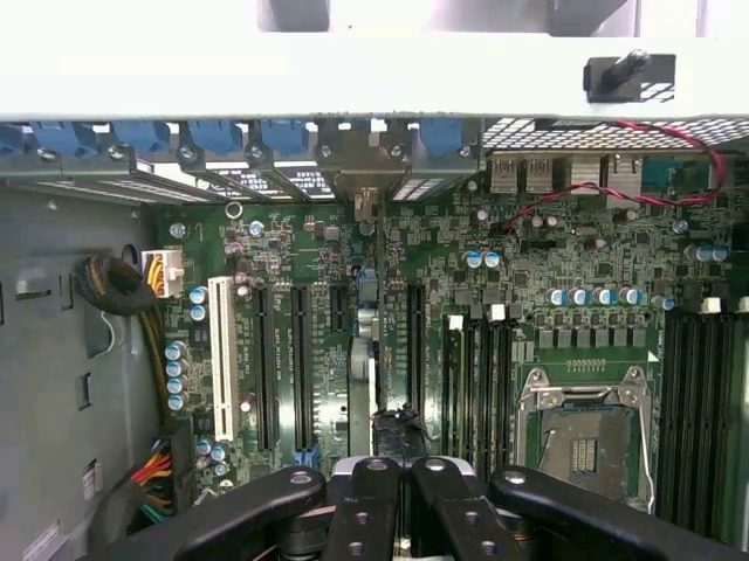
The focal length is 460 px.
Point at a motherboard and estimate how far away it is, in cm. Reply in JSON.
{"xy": [506, 339], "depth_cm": 25.1}
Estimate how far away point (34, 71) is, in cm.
9.1
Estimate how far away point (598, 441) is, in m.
0.26
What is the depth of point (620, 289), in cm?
25.1
